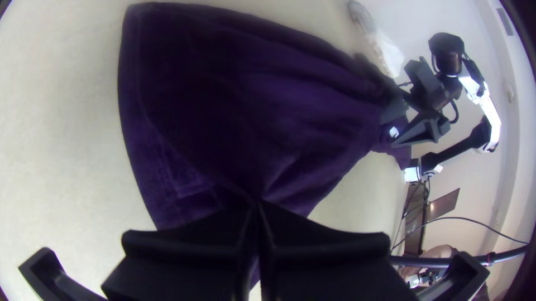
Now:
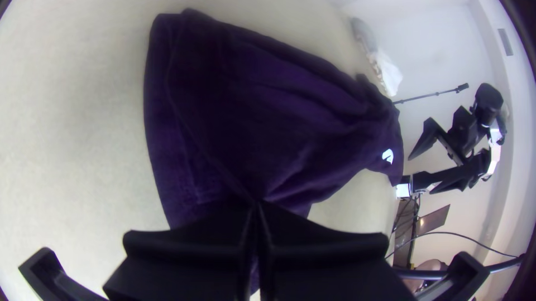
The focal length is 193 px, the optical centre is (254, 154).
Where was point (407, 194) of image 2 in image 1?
[416, 178]
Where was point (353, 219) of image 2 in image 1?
[360, 206]
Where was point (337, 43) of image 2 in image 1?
[332, 24]
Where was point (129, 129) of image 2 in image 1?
[104, 121]
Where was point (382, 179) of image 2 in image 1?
[390, 162]
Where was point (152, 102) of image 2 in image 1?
[125, 92]
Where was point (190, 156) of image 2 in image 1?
[167, 146]
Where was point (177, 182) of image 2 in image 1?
[155, 174]
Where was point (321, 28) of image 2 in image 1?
[314, 9]
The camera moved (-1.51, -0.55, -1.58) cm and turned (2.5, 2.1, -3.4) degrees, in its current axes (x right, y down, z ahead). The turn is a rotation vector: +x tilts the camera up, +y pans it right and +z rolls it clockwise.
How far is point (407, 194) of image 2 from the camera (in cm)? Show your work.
In image 1: (416, 178)
Lens distortion: too large to triangulate
Depth by eye ≈ 53.3 cm
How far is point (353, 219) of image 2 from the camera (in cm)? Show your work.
In image 1: (360, 206)
Lens distortion: too large to triangulate
Depth by eye ≈ 28.1 cm
